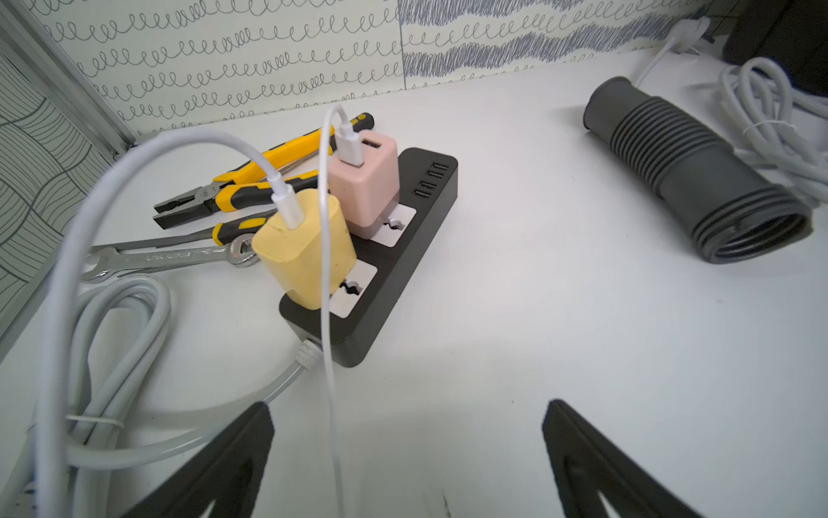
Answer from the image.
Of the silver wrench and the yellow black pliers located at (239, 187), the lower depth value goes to the silver wrench.
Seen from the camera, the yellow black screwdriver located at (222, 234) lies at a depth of 8.9 inches.
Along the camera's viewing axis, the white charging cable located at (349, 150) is 5.7 inches out.
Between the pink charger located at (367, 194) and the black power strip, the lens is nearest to the pink charger.
